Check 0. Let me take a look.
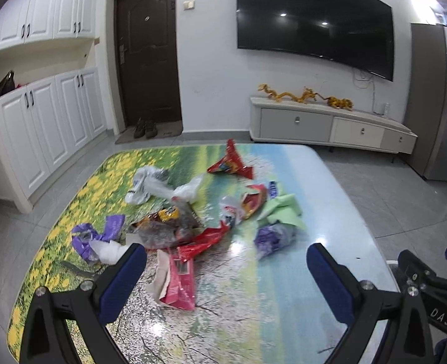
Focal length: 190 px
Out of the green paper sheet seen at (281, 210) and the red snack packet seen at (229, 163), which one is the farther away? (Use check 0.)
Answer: the red snack packet
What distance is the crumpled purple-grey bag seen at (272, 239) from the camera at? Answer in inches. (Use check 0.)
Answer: 8.7 inches
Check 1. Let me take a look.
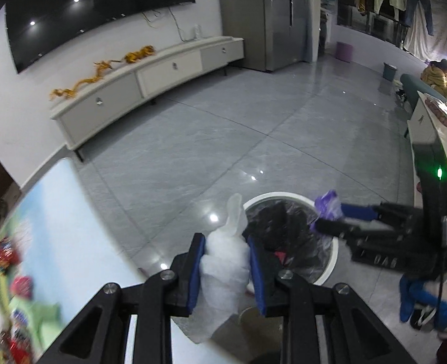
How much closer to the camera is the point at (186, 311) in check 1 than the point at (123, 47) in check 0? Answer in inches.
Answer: 65.0 inches
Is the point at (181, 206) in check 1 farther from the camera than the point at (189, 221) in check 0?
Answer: yes
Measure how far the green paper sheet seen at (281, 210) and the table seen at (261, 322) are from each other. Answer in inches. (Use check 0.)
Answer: 6.0 inches
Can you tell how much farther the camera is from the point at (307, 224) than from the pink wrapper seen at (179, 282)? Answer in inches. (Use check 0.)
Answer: 3.8 inches
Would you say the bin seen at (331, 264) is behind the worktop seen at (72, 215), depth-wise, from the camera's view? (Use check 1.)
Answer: yes
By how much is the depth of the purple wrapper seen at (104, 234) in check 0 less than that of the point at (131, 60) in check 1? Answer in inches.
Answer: 33.8 inches
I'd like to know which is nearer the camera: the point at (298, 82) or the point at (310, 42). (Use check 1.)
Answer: the point at (298, 82)
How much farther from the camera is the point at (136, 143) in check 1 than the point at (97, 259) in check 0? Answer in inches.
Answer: 35.2 inches
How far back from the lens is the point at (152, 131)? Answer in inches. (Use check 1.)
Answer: 45.6 inches
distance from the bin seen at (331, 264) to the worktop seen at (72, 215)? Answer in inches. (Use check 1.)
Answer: 18.2 inches
